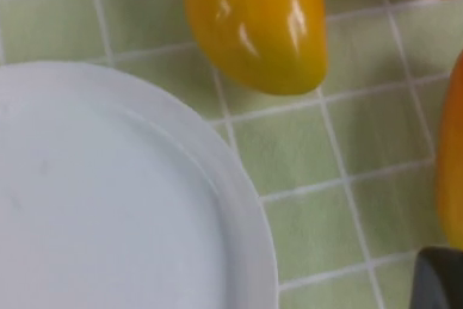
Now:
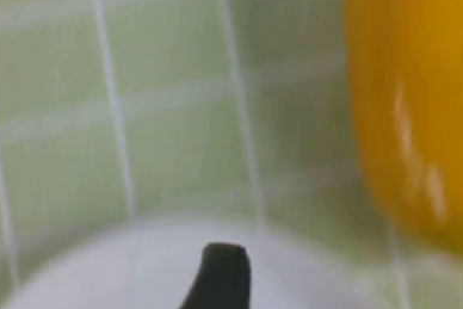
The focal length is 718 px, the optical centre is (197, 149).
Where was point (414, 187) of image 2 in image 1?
[226, 32]
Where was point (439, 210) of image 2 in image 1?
[245, 47]
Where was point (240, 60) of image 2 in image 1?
out of view
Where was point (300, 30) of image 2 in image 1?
out of view
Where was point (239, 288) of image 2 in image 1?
on the gripper
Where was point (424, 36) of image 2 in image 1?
out of view
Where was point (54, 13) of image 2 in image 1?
out of view
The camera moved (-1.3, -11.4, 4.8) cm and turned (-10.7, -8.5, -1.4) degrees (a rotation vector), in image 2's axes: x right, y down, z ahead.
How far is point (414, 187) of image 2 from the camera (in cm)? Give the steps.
In image 1: (226, 32)
Lens distortion: small
With the camera's turn undone = (226, 32) rotated by (10.7, 8.5, 1.4) degrees = (343, -113)
Disparity in y = -113 - 187 = -300 px
Pixels from centre = -113 - 149 = -262 px
Depth = (focal length × move down - pixels from centre × move ahead) / disparity = (718 × (-11.4) - (-262) × 4.8) / (-300) = (-8185.2 - (-1257.6)) / (-300) = -6927.6 / (-300) = 23.1 cm
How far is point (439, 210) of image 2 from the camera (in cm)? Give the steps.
In image 1: (245, 47)
Lens distortion: small
With the camera's turn undone = (245, 47) rotated by (10.7, 8.5, 1.4) degrees = (363, -97)
Disparity in y = -97 - 210 = -307 px
Pixels from centre = -97 - 149 = -246 px
Depth = (focal length × move down - pixels from centre × move ahead) / disparity = (718 × (-11.4) - (-246) × 4.8) / (-307) = (-8185.2 - (-1180.8)) / (-307) = -7004.4 / (-307) = 22.8 cm
